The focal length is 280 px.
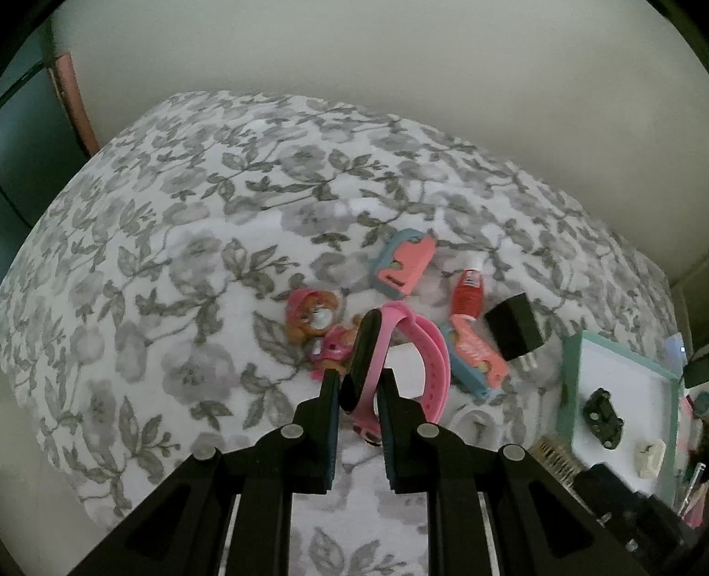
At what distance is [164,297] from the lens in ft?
0.760

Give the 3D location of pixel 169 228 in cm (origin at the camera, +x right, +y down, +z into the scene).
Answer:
(-21.2, -7.2, 27.1)

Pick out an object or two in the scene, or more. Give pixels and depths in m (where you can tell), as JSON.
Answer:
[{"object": "pink watch", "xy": [416, 353]}, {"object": "floral bedspread", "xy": [172, 246], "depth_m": 0.259}]

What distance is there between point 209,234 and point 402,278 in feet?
0.654

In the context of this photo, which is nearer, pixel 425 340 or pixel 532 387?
pixel 425 340

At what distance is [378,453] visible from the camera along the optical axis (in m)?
0.187

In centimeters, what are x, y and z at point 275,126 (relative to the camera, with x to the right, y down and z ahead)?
(-12.4, -25.6, 38.2)

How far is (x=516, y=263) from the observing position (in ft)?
0.927

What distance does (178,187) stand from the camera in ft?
1.009

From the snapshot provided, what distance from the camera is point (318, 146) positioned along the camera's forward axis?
1.168 feet

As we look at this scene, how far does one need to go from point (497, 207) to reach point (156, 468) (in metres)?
0.464

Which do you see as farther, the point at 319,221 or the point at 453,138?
the point at 453,138

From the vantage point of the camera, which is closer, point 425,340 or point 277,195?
point 425,340

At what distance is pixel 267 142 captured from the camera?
1.174 ft

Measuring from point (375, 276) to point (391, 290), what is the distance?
1.9 centimetres

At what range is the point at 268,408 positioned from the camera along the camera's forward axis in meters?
0.196

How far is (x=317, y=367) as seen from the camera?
0.203 m

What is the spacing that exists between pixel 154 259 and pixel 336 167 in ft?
0.796
